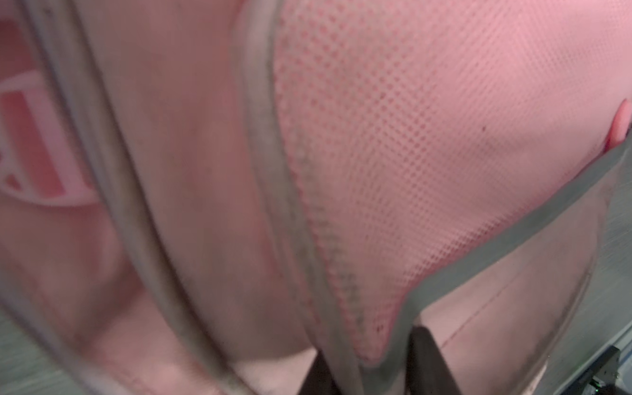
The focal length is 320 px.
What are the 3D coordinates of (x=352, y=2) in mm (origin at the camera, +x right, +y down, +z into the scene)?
(7, -33, 55)

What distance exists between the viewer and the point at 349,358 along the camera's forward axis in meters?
0.080

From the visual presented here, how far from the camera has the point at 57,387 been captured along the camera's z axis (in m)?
0.141

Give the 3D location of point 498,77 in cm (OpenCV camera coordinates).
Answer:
(5.0, -3.1, 7.8)

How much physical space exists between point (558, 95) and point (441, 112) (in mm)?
62

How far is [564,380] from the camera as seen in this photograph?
0.364 meters

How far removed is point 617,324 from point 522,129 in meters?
0.546

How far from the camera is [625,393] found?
0.098 m

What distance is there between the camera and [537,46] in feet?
0.271

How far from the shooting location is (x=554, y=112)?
100 mm

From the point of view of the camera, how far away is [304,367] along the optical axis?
11.3cm

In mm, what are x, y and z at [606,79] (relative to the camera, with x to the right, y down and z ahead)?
(125, -47, 114)

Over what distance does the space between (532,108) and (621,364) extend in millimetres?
600

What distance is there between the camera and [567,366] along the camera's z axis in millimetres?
359

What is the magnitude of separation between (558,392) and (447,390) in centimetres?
44.0

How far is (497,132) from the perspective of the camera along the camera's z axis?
0.085 m

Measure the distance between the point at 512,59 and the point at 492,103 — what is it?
1.3 cm
